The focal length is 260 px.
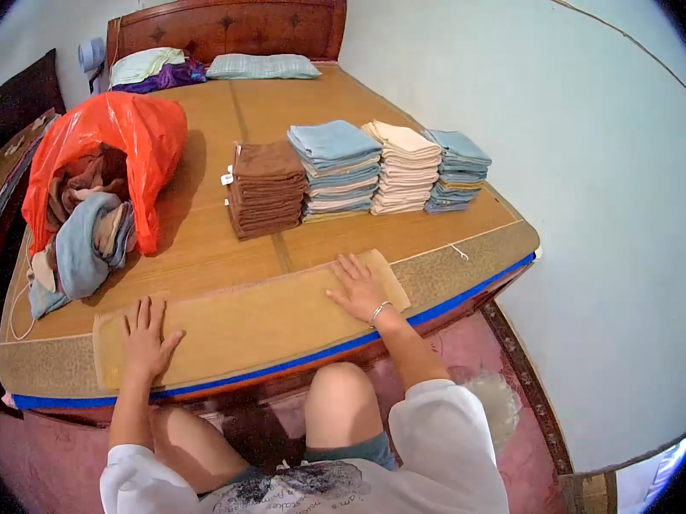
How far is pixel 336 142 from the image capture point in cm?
53.0

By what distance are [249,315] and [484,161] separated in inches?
27.78

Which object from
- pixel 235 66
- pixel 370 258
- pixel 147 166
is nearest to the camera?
pixel 147 166

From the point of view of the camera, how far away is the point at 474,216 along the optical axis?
0.760m

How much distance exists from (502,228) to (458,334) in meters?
0.511

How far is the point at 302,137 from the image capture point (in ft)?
1.786

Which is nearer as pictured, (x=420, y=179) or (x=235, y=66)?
(x=420, y=179)

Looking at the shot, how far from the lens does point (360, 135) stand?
55.0 cm

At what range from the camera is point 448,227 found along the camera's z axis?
703mm

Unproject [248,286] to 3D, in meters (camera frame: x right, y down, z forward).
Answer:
(-0.184, 0.059, 0.487)

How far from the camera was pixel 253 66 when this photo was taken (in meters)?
1.174

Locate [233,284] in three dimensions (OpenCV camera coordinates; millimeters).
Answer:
(-214, 56, 486)

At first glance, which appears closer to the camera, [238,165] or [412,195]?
[238,165]

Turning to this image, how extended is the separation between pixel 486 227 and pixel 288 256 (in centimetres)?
60.2

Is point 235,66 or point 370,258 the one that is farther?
point 235,66

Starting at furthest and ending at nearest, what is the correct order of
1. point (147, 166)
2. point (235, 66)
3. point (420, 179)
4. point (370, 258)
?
point (235, 66), point (420, 179), point (370, 258), point (147, 166)

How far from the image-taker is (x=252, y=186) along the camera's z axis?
1.541 ft

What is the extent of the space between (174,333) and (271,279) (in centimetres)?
21.9

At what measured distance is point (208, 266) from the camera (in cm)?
49.0

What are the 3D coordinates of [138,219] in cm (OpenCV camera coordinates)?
(-39.7, -7.0, 39.3)

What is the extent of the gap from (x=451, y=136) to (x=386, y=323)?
22.59 inches

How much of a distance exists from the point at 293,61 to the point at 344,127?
1119mm

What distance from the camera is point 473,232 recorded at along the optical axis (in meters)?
0.707
